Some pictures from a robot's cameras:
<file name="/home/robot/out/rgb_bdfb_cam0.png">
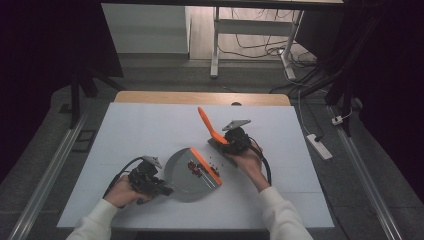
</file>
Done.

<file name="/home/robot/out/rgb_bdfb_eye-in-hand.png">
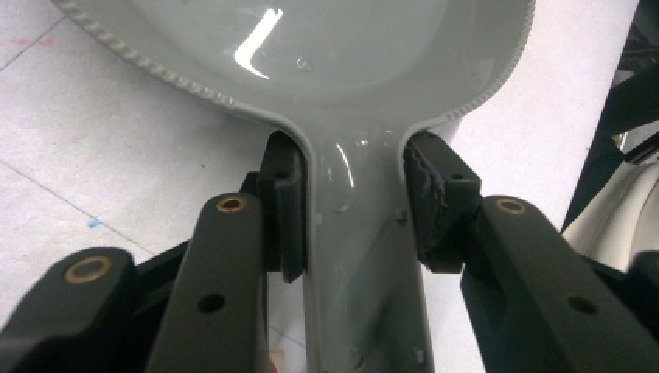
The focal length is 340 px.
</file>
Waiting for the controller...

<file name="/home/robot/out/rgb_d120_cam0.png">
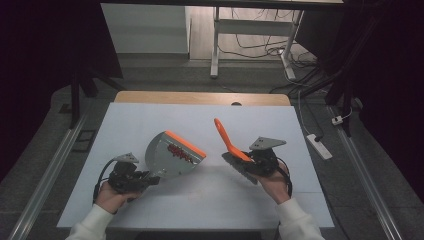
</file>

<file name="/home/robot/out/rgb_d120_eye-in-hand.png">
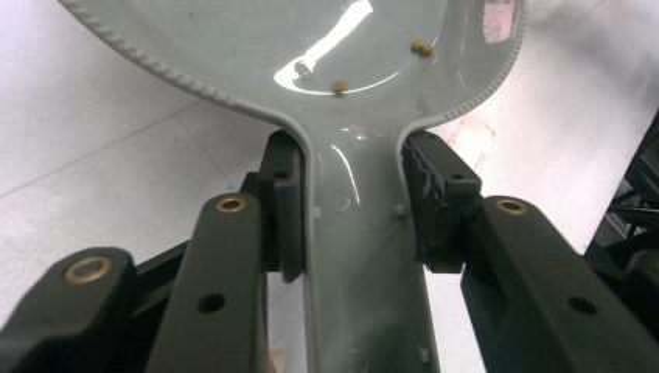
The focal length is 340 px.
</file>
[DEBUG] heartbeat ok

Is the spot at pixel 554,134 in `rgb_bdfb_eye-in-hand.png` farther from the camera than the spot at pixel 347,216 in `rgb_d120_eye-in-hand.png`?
Yes

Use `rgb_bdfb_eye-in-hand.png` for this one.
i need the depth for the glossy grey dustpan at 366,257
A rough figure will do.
8 cm

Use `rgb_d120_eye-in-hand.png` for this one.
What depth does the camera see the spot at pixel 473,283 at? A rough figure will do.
8 cm

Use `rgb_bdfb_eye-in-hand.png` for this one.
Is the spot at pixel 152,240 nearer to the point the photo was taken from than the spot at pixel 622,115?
Yes

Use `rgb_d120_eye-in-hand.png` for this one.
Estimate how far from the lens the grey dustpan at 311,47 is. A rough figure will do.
12 cm

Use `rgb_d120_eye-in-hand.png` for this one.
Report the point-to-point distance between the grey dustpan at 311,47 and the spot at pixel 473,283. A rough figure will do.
9 cm

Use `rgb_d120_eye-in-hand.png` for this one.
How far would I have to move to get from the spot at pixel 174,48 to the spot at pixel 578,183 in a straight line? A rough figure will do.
25 cm

